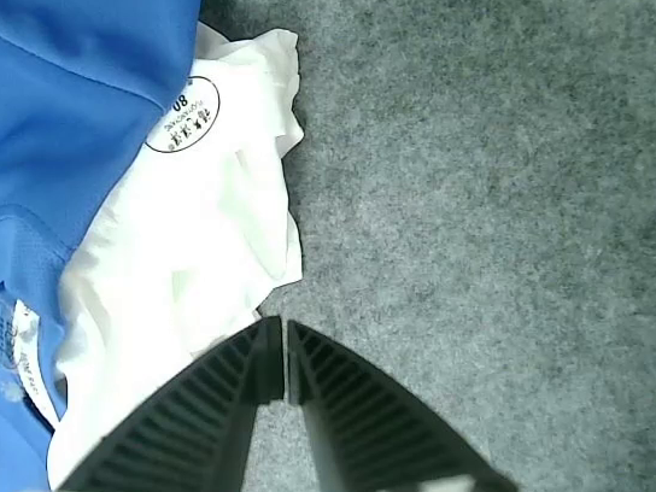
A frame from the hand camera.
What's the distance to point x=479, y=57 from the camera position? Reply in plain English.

The estimated depth of point x=479, y=57 from the camera is 0.203 m.

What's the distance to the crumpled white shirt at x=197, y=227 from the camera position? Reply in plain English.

The estimated depth of the crumpled white shirt at x=197, y=227 from the camera is 0.196 m.

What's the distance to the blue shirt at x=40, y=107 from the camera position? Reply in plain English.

The estimated depth of the blue shirt at x=40, y=107 from the camera is 0.185 m.

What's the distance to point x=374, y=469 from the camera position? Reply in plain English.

The estimated depth of point x=374, y=469 from the camera is 0.088 m.

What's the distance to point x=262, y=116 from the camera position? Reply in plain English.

The estimated depth of point x=262, y=116 from the camera is 0.188 m.

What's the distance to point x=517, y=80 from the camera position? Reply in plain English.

The estimated depth of point x=517, y=80 from the camera is 0.206 m.

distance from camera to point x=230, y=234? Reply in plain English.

By my estimate, point x=230, y=234 is 0.199 m from the camera.

